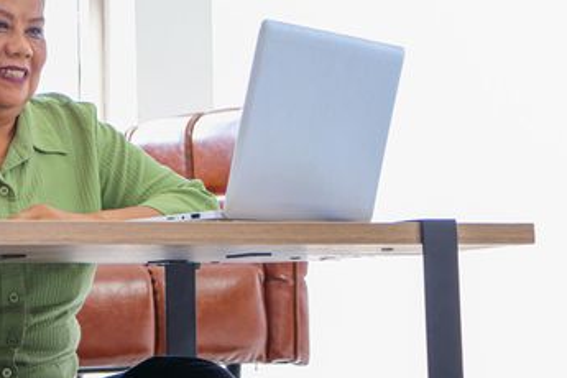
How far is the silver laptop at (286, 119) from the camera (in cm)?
203.7
